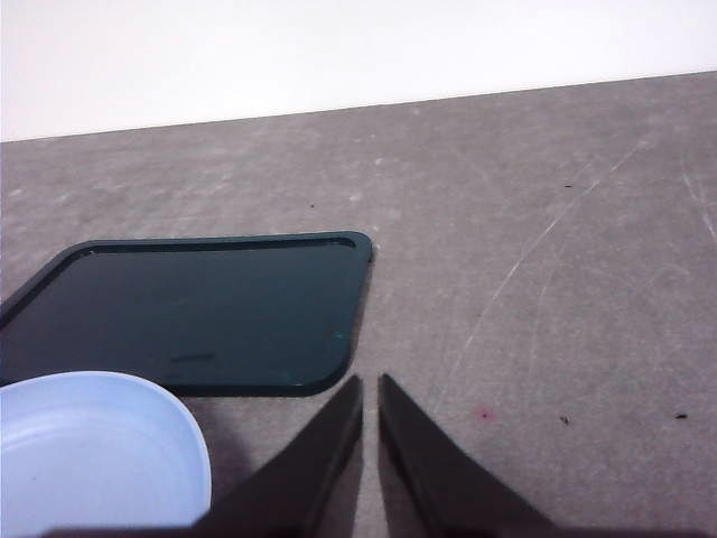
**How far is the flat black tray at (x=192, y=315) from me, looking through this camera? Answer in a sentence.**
The depth of the flat black tray at (x=192, y=315) is 0.339 meters.

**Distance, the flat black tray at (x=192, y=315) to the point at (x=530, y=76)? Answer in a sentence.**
The flat black tray at (x=192, y=315) and the point at (x=530, y=76) sit about 0.540 meters from each other.

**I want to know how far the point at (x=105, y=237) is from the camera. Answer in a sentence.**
The point at (x=105, y=237) has a depth from the camera of 0.460 meters.

